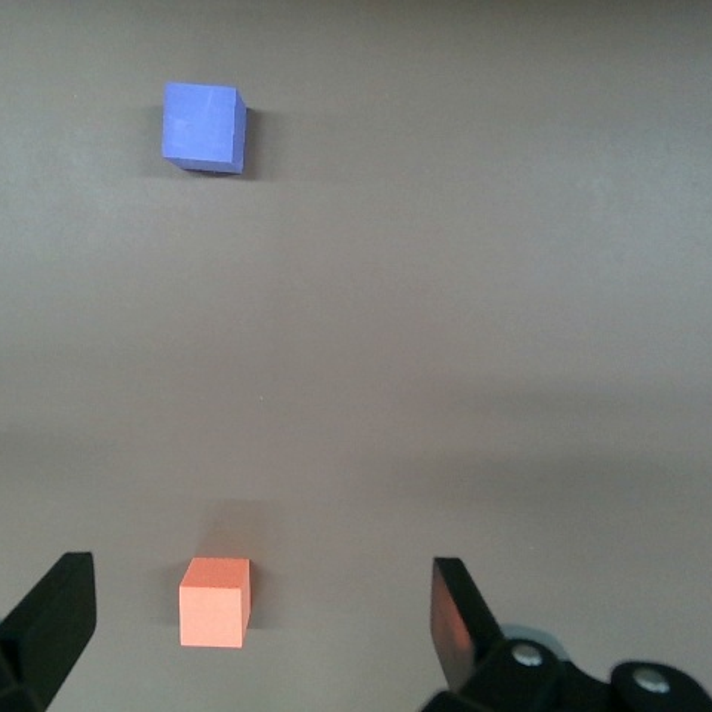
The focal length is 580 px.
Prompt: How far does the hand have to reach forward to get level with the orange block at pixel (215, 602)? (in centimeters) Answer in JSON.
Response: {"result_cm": 35.6}

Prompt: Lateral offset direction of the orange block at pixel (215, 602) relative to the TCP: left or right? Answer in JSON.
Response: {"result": "left"}

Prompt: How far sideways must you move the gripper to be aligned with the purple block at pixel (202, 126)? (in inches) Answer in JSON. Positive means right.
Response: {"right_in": -2.8}

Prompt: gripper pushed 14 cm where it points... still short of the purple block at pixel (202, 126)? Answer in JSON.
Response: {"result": true}

